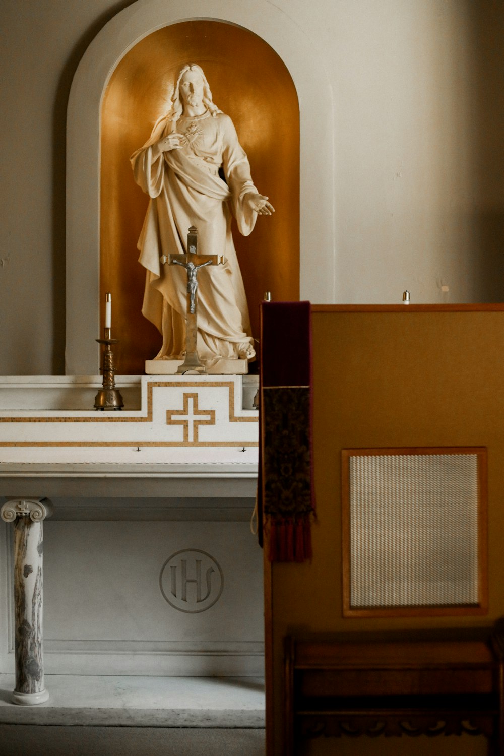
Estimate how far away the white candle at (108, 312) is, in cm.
366.6
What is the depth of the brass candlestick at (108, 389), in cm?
353.5
